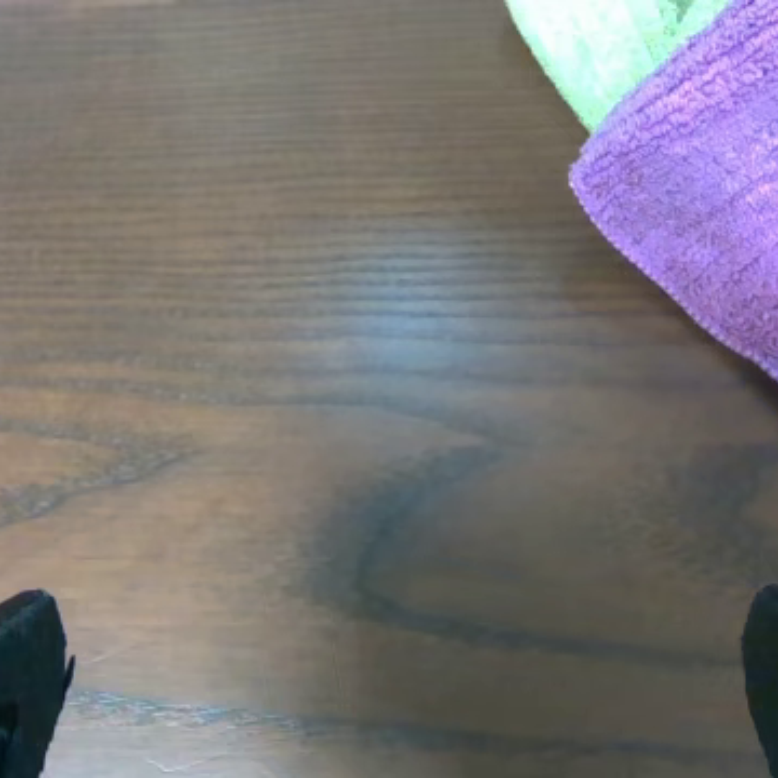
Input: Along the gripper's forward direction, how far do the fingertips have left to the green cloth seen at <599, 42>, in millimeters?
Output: Around 165 mm forward.
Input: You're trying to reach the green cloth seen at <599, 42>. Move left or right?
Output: Confirmed: right.
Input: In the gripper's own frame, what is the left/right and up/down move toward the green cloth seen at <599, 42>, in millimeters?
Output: It's 62 mm right and 78 mm up.
